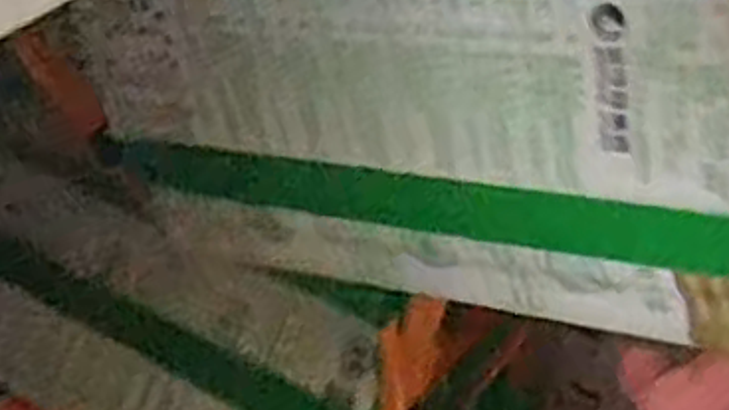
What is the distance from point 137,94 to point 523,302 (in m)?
0.095

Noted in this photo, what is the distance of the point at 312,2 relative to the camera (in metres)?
0.211

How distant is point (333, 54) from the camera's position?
0.214 m

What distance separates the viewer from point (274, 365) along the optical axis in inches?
12.14

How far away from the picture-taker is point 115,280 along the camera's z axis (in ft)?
1.100

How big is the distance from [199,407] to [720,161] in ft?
0.616

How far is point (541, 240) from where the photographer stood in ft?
0.667

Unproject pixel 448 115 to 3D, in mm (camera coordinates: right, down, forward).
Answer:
(16, -16, 203)

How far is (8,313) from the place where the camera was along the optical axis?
0.356 m

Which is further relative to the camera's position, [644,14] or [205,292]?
[205,292]

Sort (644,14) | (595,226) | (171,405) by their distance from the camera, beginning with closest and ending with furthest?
(644,14) < (595,226) < (171,405)

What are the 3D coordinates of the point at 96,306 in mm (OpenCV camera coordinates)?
(-77, 30, 339)

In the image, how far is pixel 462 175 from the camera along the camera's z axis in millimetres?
207

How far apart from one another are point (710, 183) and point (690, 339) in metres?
0.038

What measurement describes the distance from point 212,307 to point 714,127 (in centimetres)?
18.4

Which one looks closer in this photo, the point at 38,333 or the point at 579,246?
the point at 579,246

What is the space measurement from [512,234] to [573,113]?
30mm

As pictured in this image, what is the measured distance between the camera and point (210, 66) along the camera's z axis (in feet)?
0.771

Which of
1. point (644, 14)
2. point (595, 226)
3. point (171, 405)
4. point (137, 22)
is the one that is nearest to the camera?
point (644, 14)

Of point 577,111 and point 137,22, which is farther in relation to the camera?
point 137,22

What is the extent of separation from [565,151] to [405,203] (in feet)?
0.136

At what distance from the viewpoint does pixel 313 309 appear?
30.8 centimetres

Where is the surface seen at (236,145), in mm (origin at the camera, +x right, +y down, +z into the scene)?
(-26, -12, 241)
